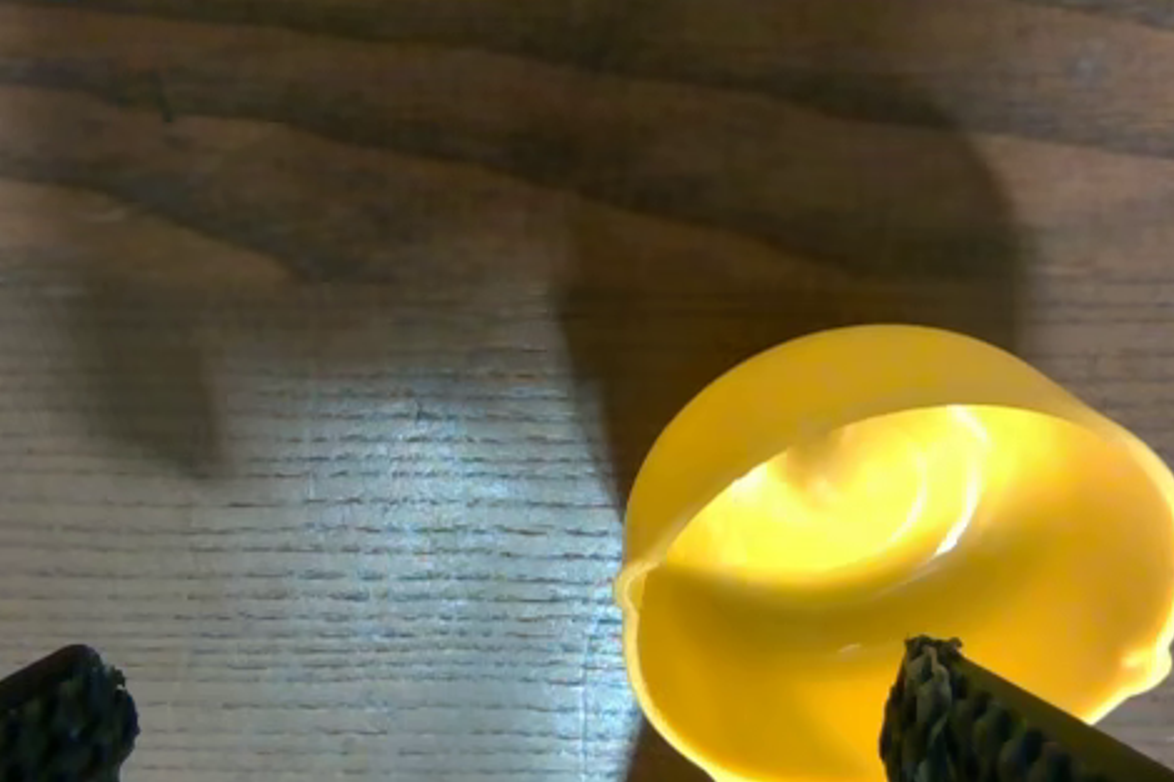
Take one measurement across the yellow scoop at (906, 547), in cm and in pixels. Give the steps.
True span ≈ 6.1 cm
Opposite edges: (632, 681), (1133, 437)
Span in the image = √((1133 - 632)² + (681 - 437)²) = 557 px
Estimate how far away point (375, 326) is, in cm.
11.6
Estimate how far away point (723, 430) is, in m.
0.093
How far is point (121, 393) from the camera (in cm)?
12.0
